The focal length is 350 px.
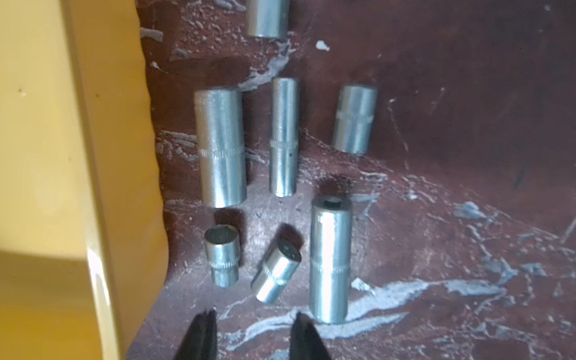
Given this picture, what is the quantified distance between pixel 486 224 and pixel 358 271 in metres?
0.056

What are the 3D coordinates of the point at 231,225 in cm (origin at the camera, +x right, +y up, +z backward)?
(-2.9, -1.9, -17.1)

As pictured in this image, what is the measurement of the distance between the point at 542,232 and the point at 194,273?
15.4cm

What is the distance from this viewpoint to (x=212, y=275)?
181 millimetres

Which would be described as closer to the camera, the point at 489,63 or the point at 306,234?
the point at 489,63

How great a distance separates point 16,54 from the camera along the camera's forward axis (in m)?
0.152

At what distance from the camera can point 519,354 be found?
0.564ft

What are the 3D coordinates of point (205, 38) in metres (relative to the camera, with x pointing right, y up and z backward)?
(-0.037, 0.058, -0.144)

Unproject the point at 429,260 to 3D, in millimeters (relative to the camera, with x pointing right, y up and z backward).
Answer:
(60, -31, -164)

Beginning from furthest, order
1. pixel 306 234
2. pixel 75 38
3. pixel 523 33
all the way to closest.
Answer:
pixel 306 234, pixel 523 33, pixel 75 38

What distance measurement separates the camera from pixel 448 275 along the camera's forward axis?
0.541 feet

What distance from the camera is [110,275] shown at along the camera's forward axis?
0.353 feet

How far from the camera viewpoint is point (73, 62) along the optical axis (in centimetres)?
8.8

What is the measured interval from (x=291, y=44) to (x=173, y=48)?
0.054 m

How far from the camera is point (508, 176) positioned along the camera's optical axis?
14.9 cm

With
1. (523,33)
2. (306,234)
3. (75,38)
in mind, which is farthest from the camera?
(306,234)

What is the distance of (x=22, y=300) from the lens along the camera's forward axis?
0.191 m

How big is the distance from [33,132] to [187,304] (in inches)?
4.53

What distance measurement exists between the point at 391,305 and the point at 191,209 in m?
0.102

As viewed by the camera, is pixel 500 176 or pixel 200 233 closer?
pixel 500 176

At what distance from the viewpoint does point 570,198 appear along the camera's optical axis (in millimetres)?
149

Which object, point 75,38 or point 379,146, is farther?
point 379,146

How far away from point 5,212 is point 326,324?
181 mm
